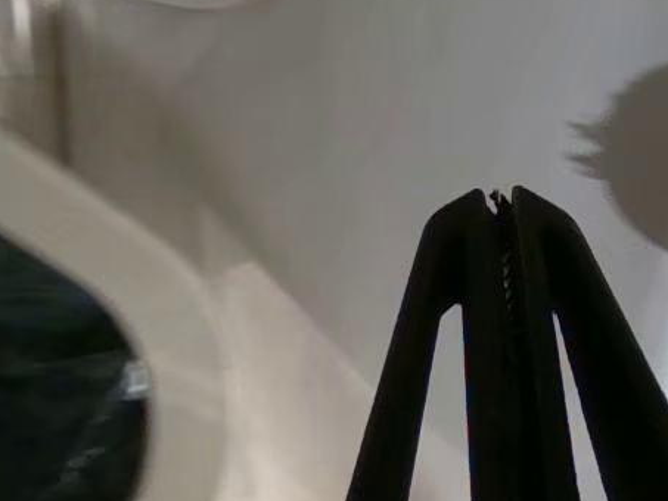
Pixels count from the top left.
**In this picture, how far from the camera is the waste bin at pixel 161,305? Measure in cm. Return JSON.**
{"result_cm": 29.0}

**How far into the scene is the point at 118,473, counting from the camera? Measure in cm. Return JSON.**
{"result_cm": 29.8}

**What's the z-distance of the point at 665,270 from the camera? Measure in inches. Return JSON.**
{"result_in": 8.6}

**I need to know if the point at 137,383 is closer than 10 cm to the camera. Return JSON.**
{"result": false}

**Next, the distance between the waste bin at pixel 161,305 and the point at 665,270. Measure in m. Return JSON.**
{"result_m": 0.147}

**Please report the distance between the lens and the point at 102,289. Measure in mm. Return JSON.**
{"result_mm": 281}

